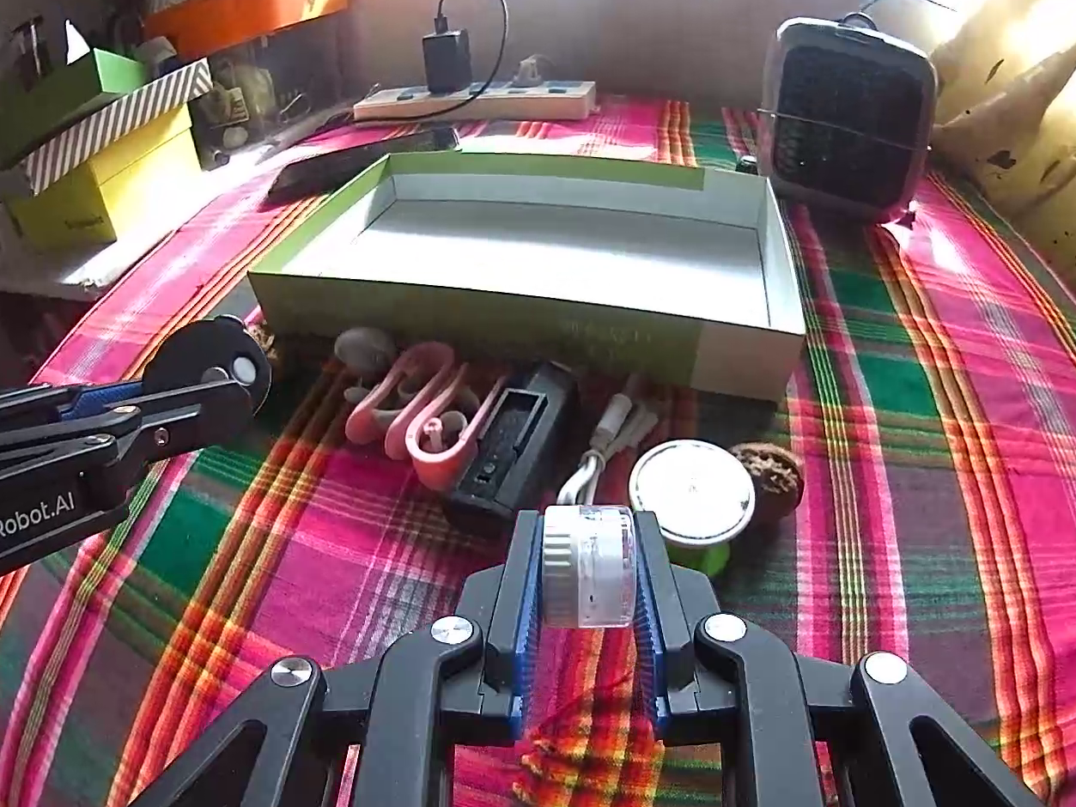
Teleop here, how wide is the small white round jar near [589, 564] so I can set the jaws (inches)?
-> 0.7 in
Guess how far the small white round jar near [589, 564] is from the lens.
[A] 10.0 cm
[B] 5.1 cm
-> A
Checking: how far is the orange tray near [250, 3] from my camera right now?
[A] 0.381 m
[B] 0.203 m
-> A
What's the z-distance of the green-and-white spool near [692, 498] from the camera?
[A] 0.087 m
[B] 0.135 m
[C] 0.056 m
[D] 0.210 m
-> B
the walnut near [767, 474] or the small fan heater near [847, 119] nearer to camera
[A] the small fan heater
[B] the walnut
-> B
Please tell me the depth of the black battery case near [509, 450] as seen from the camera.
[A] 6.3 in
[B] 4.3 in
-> A
